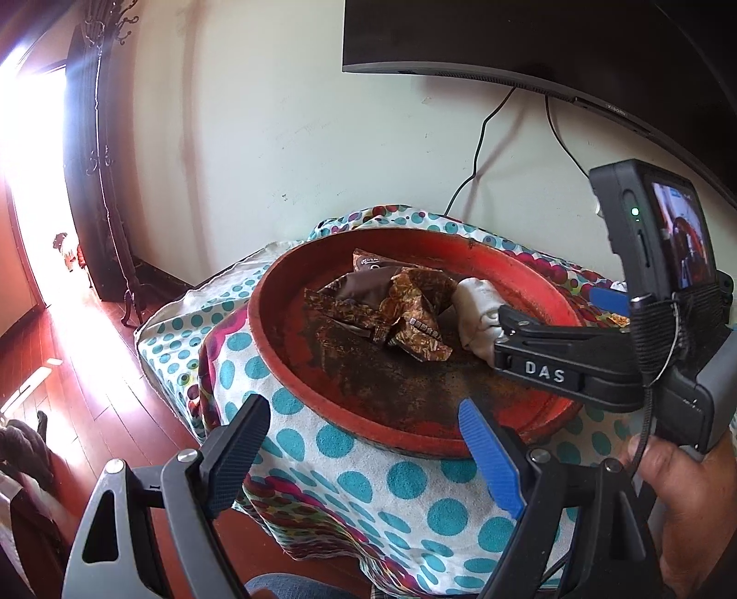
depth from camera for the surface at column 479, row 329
around 22.3 cm
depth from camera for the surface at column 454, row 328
around 26.9 cm
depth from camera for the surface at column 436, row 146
around 47.8 cm
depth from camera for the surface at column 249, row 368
around 21.4 cm
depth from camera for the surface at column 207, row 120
around 68.7 cm
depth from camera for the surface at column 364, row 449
around 16.6 cm
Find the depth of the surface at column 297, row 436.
around 17.2 cm
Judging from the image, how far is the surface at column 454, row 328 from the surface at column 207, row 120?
around 102.6 cm
